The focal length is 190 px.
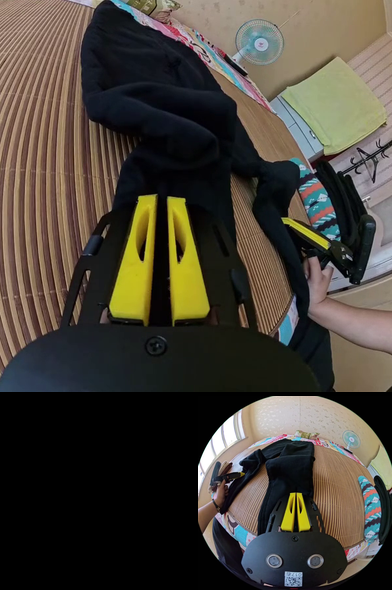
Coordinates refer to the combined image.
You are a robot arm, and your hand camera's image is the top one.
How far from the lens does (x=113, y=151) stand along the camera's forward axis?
192 mm

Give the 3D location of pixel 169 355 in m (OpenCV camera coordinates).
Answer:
(-0.006, 0.046, 0.042)

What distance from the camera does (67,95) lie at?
180 mm

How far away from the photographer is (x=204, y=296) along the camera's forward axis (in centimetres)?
6.8

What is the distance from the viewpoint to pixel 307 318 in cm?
31.2

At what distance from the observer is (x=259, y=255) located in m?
0.300

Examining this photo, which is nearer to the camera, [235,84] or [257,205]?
[257,205]

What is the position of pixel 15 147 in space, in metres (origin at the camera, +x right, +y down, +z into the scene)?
(-0.164, -0.048, 0.115)

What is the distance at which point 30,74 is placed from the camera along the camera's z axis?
151 mm

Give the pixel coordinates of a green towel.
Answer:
(337, 103)

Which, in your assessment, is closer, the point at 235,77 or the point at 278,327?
the point at 278,327

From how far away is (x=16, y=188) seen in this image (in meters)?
0.105

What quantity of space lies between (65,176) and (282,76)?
102.29 inches

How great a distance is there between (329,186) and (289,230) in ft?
1.679

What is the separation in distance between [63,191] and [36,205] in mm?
27

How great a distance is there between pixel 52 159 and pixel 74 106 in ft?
0.297

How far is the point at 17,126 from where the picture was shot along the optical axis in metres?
0.122

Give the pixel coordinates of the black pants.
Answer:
[155,83]

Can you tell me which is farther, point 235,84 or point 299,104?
point 299,104
